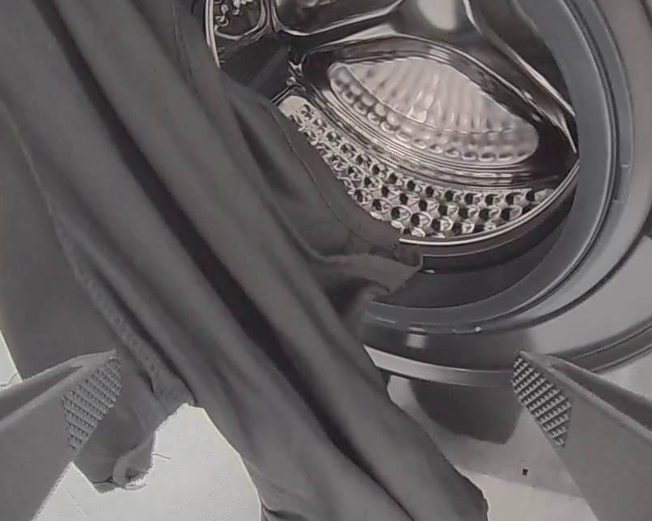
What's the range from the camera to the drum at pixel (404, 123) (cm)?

54.0 cm

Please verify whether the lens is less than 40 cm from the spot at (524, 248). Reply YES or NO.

YES

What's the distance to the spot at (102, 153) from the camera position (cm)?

11.4 cm

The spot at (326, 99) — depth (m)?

0.562 m

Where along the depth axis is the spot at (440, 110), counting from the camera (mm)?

503 mm

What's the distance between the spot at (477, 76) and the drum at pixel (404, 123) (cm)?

12.5 cm

